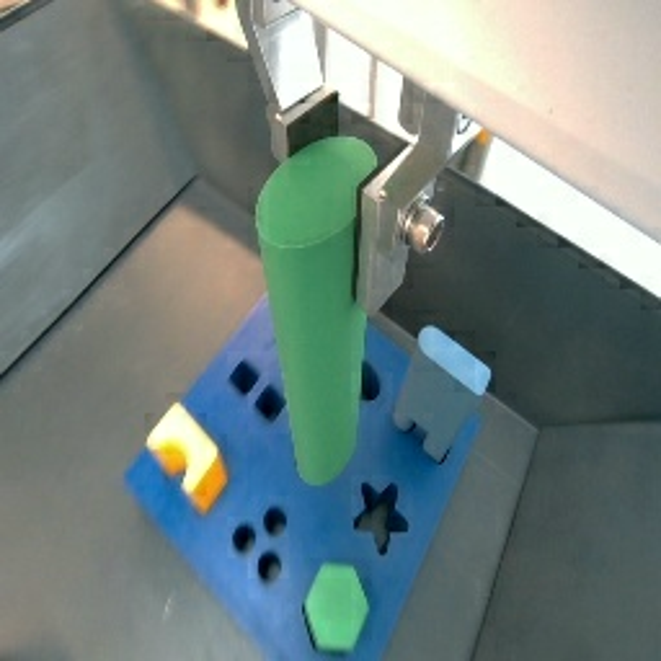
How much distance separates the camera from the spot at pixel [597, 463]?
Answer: about 0.360 meters
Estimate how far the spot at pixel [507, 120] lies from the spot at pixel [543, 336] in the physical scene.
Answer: about 0.360 meters
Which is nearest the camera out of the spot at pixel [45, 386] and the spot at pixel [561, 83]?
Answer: the spot at pixel [561, 83]
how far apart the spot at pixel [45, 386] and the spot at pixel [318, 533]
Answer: about 0.316 meters
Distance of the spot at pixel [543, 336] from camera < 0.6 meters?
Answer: yes
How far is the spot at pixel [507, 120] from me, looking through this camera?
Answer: about 0.068 meters
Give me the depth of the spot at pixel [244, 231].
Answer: about 0.519 meters
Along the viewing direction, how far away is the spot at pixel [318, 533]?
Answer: about 0.327 meters
